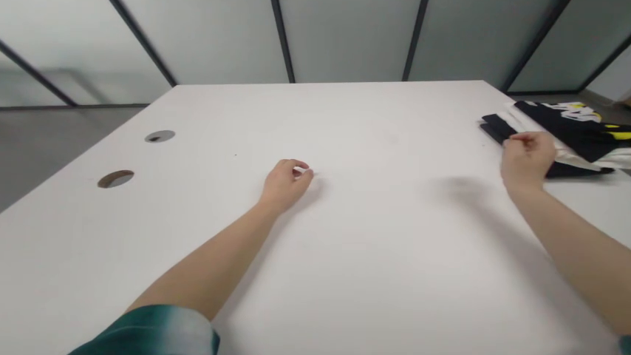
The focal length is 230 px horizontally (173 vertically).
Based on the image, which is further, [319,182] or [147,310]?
[319,182]

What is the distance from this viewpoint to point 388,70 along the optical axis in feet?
5.709

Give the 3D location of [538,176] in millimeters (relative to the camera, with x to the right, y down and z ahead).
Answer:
(328, 0, 303)

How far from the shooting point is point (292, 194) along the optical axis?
407mm

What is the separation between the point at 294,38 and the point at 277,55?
212 mm

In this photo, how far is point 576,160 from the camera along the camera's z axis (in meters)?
0.369

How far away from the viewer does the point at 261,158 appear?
0.554 m

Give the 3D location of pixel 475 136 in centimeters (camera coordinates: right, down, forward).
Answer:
(41.1, -13.8, 53.2)

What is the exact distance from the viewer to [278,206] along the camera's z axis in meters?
0.390

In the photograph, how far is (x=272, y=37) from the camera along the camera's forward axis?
1.595 meters

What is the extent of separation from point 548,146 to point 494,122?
319mm

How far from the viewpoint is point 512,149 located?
0.315 metres

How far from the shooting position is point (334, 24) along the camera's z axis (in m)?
1.442

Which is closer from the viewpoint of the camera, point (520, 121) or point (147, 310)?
point (147, 310)

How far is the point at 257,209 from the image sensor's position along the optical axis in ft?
1.248

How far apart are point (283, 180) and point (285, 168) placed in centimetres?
3.8

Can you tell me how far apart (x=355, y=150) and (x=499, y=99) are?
62.2cm

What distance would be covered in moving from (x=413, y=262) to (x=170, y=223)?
0.430 meters

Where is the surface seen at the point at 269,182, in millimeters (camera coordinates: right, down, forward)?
(-79, 8, 421)

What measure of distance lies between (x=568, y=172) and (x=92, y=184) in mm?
994
